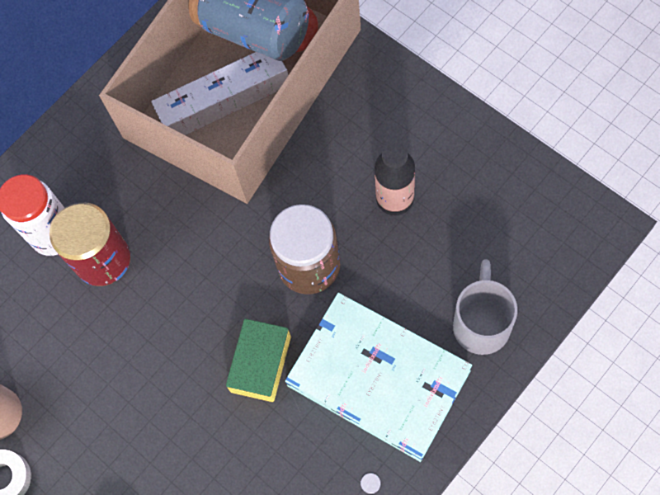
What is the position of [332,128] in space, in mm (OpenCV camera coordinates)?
(3, -160, 1381)

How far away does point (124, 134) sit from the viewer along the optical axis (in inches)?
54.20

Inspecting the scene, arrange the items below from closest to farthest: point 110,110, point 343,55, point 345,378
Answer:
point 345,378 → point 110,110 → point 343,55

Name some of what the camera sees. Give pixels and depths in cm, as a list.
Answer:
- book (379, 376): 123.0 cm
- jar (304, 249): 119.8 cm

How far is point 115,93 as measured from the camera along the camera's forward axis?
130.6cm

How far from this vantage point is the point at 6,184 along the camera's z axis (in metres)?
1.239

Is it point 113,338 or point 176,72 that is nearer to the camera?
point 113,338

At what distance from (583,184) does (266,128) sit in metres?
0.416

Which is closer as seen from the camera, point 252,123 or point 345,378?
point 345,378

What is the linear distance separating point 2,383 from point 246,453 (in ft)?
1.061

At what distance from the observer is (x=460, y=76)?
218.6 cm

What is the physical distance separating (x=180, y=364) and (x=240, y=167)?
0.256 meters

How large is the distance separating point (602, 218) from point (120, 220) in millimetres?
625

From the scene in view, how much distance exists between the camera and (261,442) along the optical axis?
48.87 inches

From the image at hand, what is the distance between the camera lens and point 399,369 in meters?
1.231

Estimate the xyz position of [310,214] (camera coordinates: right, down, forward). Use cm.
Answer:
(-2.3, -3.9, 121.3)

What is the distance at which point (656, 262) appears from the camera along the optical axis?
201.7 centimetres

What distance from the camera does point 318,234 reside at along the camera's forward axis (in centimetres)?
120.3
